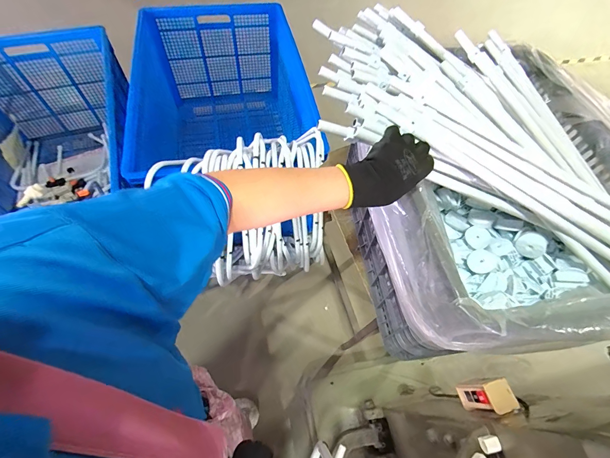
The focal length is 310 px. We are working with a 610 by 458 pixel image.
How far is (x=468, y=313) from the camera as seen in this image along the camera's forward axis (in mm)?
397

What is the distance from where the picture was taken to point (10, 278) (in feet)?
0.530

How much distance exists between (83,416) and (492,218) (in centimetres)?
69.4

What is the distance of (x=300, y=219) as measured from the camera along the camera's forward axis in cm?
100.2

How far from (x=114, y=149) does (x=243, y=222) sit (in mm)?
991

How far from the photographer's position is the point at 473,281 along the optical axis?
1.885 ft

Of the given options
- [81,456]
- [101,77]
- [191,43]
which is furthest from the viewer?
[191,43]

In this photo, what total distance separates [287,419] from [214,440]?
1162 mm

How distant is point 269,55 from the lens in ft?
6.181

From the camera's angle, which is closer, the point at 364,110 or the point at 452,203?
the point at 364,110

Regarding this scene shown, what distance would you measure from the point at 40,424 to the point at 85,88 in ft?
6.312

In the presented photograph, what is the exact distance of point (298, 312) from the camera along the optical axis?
1459 mm

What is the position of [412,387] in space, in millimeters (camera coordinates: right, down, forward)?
(437, 639, 1236)

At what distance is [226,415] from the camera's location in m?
0.461

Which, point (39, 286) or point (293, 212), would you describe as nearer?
point (39, 286)

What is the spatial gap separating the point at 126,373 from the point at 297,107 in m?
2.036

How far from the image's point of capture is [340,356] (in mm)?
1388

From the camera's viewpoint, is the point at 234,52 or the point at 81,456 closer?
the point at 81,456

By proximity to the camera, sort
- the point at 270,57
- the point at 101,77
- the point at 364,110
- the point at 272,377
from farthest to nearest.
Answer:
the point at 270,57 > the point at 101,77 > the point at 272,377 > the point at 364,110

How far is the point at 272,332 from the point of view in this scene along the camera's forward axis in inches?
55.28

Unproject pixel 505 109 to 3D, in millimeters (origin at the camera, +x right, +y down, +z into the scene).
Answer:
(415, -247, 633)

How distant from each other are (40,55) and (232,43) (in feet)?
2.976

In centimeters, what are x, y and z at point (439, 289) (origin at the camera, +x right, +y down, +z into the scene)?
(19.6, 8.8, 44.4)
